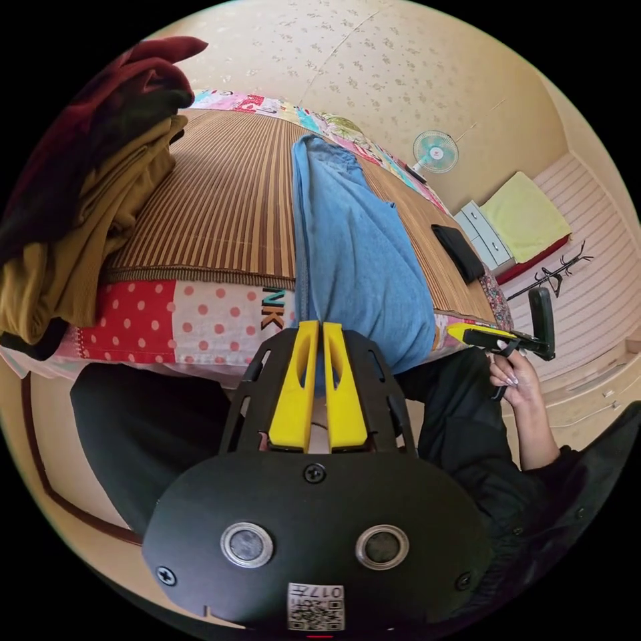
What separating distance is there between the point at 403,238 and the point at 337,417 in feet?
1.272

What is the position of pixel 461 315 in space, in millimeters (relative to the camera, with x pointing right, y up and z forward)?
(378, 35, 431)

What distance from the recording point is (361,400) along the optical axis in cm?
7.5

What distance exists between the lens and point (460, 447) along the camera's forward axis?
11.75 inches

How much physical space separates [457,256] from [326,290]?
0.670 metres

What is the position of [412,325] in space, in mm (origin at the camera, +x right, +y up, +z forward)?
(147, 5, 288)

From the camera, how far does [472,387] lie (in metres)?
0.392

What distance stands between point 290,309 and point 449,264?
0.638m

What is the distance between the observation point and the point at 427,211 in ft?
2.434

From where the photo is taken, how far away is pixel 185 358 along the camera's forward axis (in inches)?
6.10

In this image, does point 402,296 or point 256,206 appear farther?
point 402,296

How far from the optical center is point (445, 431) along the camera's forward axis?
13.60 inches

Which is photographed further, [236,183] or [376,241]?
[376,241]

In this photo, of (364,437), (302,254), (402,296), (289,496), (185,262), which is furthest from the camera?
(402,296)

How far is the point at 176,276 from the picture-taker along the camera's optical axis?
0.144 m

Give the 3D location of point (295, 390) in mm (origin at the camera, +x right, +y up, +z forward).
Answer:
(-12, -27, 78)

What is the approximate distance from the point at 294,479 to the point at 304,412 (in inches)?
1.12

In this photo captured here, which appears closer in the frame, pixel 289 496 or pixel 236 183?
pixel 289 496

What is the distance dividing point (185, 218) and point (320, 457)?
26.4 cm

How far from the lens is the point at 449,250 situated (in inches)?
23.26

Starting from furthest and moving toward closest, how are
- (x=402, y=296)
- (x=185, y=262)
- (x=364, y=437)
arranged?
(x=402, y=296) → (x=185, y=262) → (x=364, y=437)

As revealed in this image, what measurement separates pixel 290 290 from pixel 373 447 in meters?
0.176

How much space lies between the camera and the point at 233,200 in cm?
21.0
